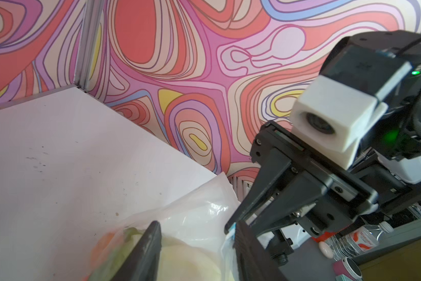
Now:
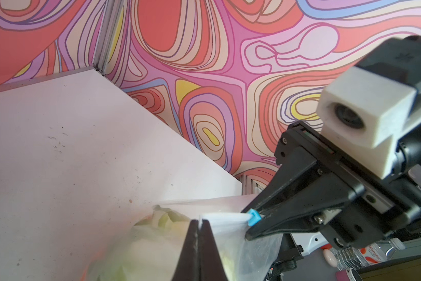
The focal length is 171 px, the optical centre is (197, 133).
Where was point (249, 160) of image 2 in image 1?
[237, 161]
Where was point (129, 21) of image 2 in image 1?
[107, 37]
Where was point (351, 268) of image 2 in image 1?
[346, 257]
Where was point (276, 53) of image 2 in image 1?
[250, 56]
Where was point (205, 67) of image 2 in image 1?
[185, 75]
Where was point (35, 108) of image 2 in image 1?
[13, 130]
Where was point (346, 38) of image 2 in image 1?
[312, 36]
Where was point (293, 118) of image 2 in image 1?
[274, 116]
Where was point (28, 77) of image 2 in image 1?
[6, 100]
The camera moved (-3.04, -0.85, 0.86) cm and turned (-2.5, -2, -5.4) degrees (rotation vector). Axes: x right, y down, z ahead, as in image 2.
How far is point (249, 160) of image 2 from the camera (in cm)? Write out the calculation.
In image 1: (237, 161)
Lens distortion: small
With the camera's turn undone = (237, 161) rotated by (2.5, 2, 5.4) degrees = (241, 158)
Shift in x = 241 - 249 = -8 px, too small to triangulate
Depth by eye: about 70.9 cm
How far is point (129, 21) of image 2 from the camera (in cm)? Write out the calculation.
In image 1: (107, 37)
Lens distortion: small, but non-square pixels can throw off triangulation
Depth by eye: about 59.3 cm
